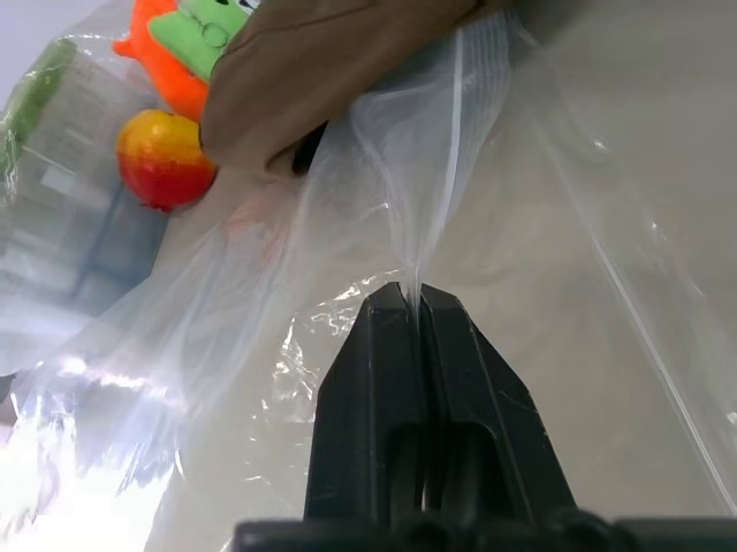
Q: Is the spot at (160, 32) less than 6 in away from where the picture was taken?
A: no
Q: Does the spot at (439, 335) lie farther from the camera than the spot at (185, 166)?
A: no
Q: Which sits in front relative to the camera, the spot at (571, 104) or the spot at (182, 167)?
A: spot at (571, 104)
